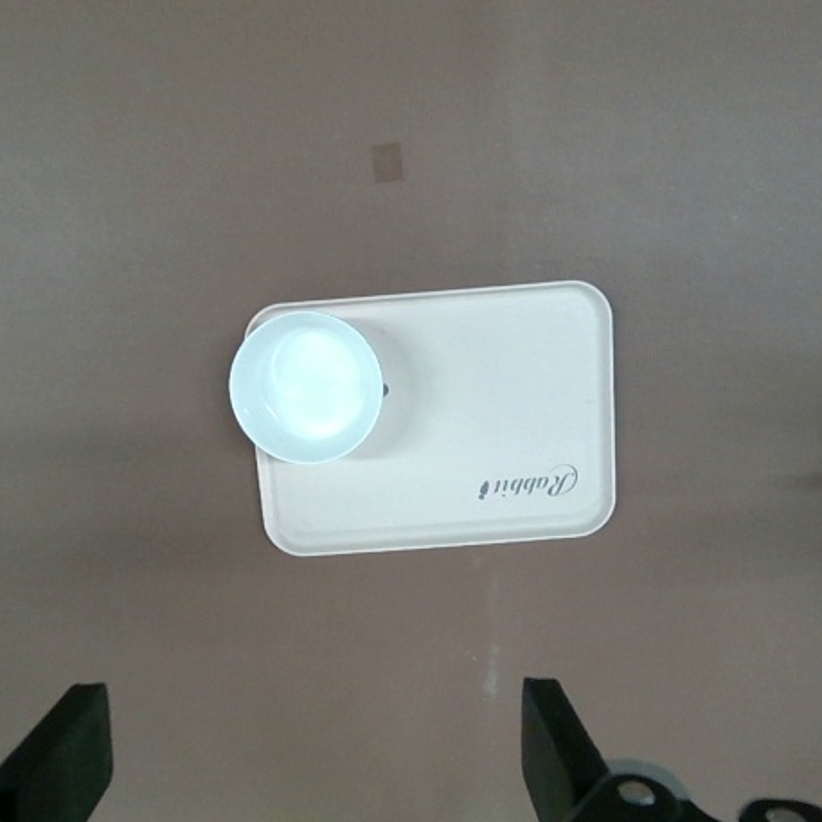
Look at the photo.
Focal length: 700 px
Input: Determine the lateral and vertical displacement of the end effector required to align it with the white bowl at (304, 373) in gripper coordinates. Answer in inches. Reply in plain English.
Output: Go 1.5 inches left and 2.9 inches up.
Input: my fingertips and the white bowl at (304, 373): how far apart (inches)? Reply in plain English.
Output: It measures 16.8 inches.
